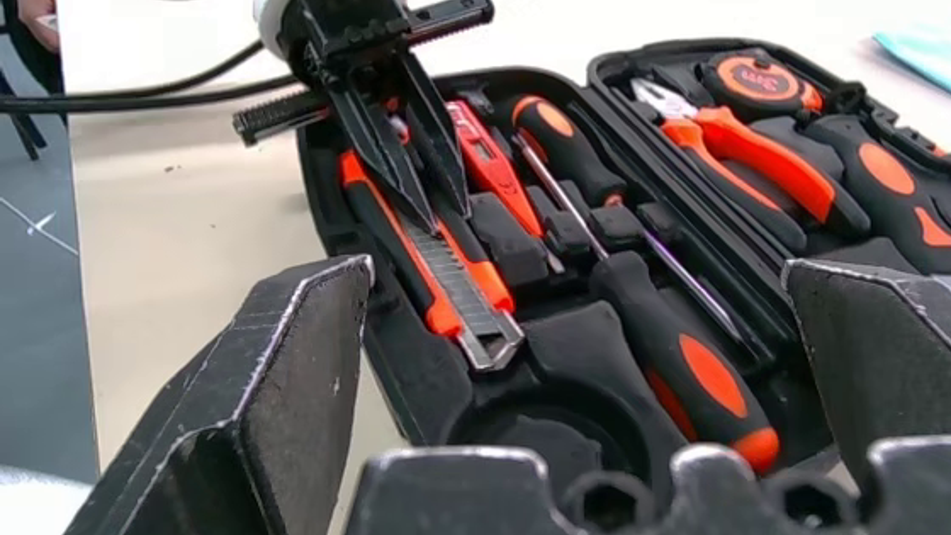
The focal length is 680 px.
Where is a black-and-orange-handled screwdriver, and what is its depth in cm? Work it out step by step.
Position in the image: (568, 152)
Edges: (550, 168), (585, 136)
Size in the image = √((585 - 550)² + (168 - 136)²) = 47 px
True size ≈ 2.2 cm
Depth = focal length · true size / size in the image = 680 · 2.2 / 47 = 31.8 cm
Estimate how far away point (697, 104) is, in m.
0.346
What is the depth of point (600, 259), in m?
0.253
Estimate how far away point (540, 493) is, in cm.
4.9
